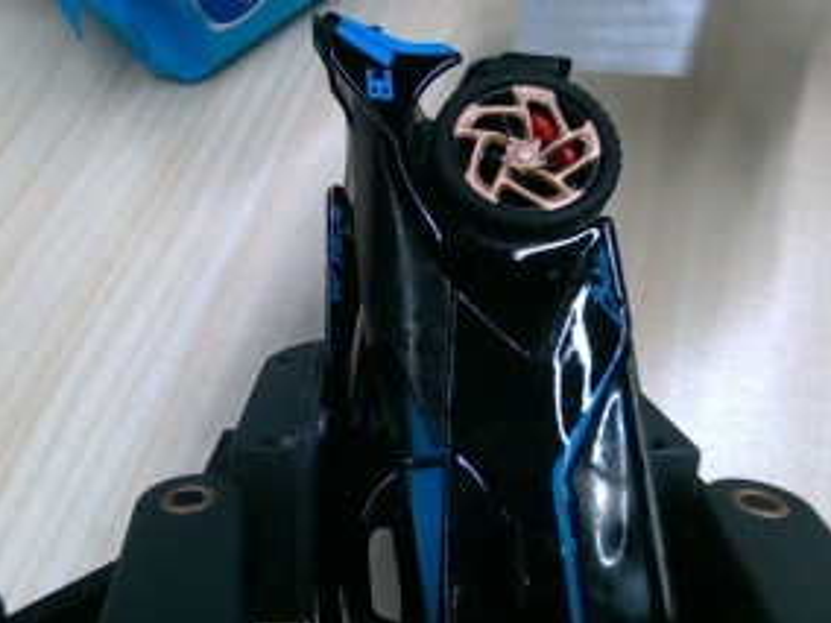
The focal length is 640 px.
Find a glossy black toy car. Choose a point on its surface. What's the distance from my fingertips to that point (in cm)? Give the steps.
Where the fingertips would meet: at (431, 393), depth ≈ 11.4 cm
Glossy black toy car: at (495, 589), depth ≈ 6.6 cm
Ahead = object depth − fingertip depth = 6.6 − 11.4 = -4.8 cm
Right of the fingertips ≈ 0.3 cm
Down from the fingertips ≈ 1.7 cm
Total distance = √(ahead² + right² + down²) = √((-4.8)² + 0.3² + 1.7²) = 5.1 cm
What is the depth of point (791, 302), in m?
0.139
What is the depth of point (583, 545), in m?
0.065
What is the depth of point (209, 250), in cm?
15.6
